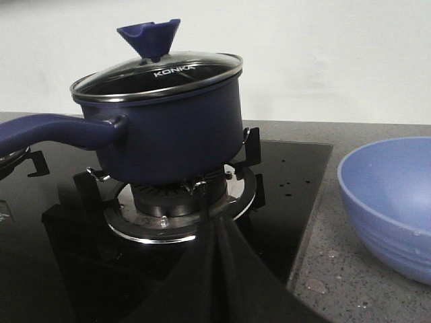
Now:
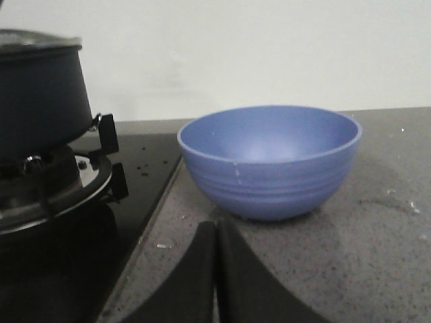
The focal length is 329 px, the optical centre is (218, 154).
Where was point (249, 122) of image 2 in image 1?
[416, 156]
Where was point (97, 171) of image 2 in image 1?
[242, 184]
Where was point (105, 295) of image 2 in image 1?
out of view
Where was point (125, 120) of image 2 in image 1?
[259, 119]
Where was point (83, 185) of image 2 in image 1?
[231, 198]
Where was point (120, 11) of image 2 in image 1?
[268, 12]
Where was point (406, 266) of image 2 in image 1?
out of view
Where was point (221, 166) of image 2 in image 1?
[396, 230]
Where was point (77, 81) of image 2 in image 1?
[237, 106]
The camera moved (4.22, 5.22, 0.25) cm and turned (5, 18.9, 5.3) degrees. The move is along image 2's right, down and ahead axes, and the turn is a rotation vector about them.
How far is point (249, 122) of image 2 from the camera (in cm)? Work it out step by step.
Same point in image 1: (416, 156)
Lens distortion: small
Without the rotation = (416, 156) rotated by (-5, -18.9, -5.3) degrees = (290, 172)
Disparity in y = 172 - 122 = 50 px
Pixels from centre = 172 - 154 = 18 px
Depth = (focal length * move down - pixels from centre * move ahead) / disparity = (329 * 5.22 - 18 * 0.25) / 50 = (1717.38 - 4.5) / 50 = 1712.88 / 50 = 34.3 cm
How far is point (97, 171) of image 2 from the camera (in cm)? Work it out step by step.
Same point in image 1: (242, 184)
Lens distortion: small
Without the rotation = (242, 184) rotated by (-5, -18.9, -5.3) degrees = (135, 218)
Disparity in y = 218 - 171 = 47 px
Pixels from centre = 218 - 154 = 64 px
Depth = (focal length * move down - pixels from centre * move ahead) / disparity = (329 * 5.22 - 64 * 0.25) / 47 = (1717.38 - 16) / 47 = 1701.38 / 47 = 36.2 cm
